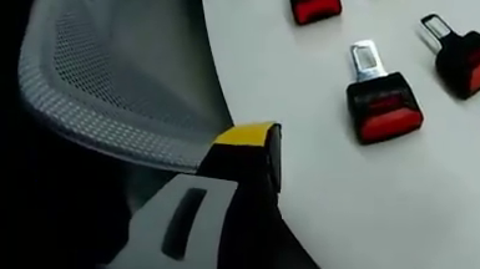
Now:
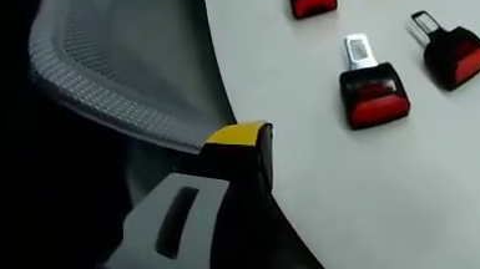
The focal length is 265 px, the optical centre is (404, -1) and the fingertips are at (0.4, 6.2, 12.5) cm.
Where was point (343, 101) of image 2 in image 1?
[351, 115]
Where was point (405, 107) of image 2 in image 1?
[418, 121]
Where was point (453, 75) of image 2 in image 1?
[467, 83]
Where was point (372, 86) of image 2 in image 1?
[382, 100]
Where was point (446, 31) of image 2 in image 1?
[459, 36]
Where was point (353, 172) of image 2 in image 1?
[363, 188]
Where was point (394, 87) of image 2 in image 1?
[406, 100]
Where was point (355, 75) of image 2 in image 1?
[364, 87]
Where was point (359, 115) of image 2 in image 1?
[369, 130]
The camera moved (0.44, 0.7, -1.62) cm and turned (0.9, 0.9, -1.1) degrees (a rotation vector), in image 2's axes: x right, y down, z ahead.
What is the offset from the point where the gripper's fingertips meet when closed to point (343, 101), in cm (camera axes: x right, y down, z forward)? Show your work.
In image 1: (351, 115)
Lens distortion: too large to triangulate
Depth by eye ≈ 20.0 cm
Right of the camera ≈ -5.0 cm
Down from the camera ≈ 8.3 cm
From the fingertips = (right, down, depth) - fingertips = (-5.0, 8.3, 20.0) - (0.4, 6.2, 12.5) = (-5.4, 2.1, 7.5) cm
If I closed now, would that point be between the fingertips? no
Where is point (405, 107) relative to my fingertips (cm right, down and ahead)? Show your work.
In image 1: (418, 121)
Lens distortion: too large to triangulate
Depth by eye ≈ 20.1 cm
Right of the camera ≈ 0.1 cm
Down from the camera ≈ 8.8 cm
From the fingertips = (right, down, depth) - fingertips = (0.1, 8.8, 20.1) - (0.4, 6.2, 12.5) = (-0.3, 2.6, 7.6) cm
If I closed now, would that point be between the fingertips? no
